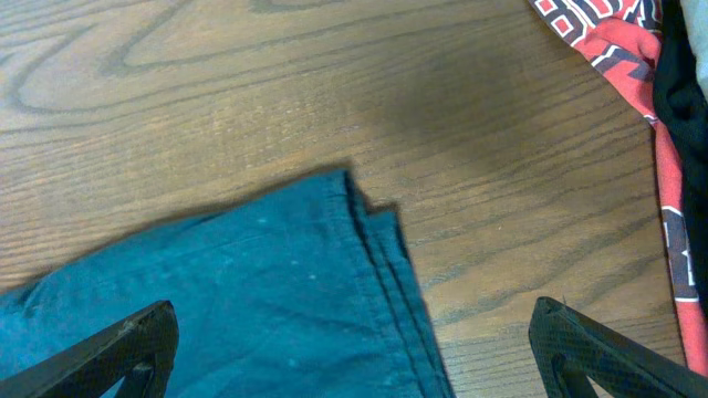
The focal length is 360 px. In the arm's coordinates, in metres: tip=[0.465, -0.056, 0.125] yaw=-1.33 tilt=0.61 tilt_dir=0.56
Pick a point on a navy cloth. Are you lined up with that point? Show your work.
Navy cloth: pixel (281, 272)
Spot straight below the gripper: (397, 285)
Offset right in the picture ≈ -0.078 m
Offset up in the picture ≈ 0.007 m
Picture right, in the arm's axes = (cos(yaw), sin(yaw)) = (cos(-1.33), sin(-1.33)) = (0.238, -0.971)
Picture up, in the arm's axes = (-sin(yaw), cos(yaw)) = (0.971, 0.238)
Move = offset right * picture right + offset up * picture up = -0.078 * (0.238, -0.971) + 0.007 * (0.971, 0.238) = (-0.012, 0.077) m
Target = tip + move = (0.465, -0.056) + (-0.012, 0.077) = (0.453, 0.021) m
Distance to move = sqrt((-0.012)^2 + 0.077^2) = 0.078 m
Lined up (within 0.02 m)? 0.078 >= 0.02, so no
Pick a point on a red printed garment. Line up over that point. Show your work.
Red printed garment: pixel (608, 28)
Spot straight below the gripper: (397, 285)
Offset right in the picture ≈ 0.121 m
Offset up in the picture ≈ 0.143 m
Picture right, in the arm's axes = (cos(yaw), sin(yaw)) = (cos(-1.33), sin(-1.33)) = (0.238, -0.971)
Picture up, in the arm's axes = (-sin(yaw), cos(yaw)) = (0.971, 0.238)
Move = offset right * picture right + offset up * picture up = 0.121 * (0.238, -0.971) + 0.143 * (0.971, 0.238) = (0.168, -0.083) m
Target = tip + move = (0.465, -0.056) + (0.168, -0.083) = (0.633, -0.139) m
Distance to move = sqrt(0.168^2 + (-0.083)^2) = 0.187 m
Lined up before moving (within 0.02 m)? 0.187 >= 0.02, so no
